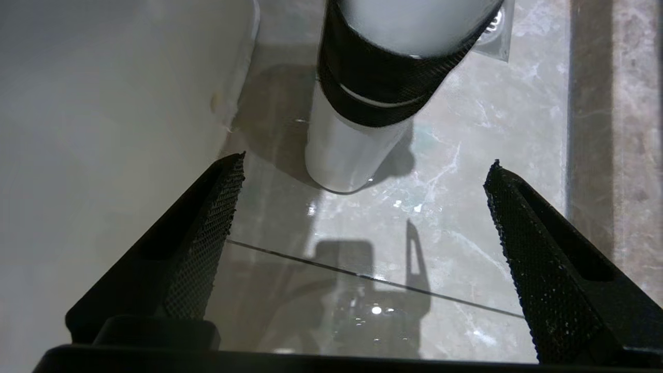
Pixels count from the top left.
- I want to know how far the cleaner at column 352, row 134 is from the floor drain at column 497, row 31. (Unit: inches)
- They're about 9.6 in apart.
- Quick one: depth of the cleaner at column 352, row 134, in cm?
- I'd say 16.2 cm.
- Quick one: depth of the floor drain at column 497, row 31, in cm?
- 31.4 cm from the camera.
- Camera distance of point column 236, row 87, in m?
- It's roughly 0.276 m from the lens.
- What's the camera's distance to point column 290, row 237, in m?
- I'd say 0.239 m.
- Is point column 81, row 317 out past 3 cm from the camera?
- yes
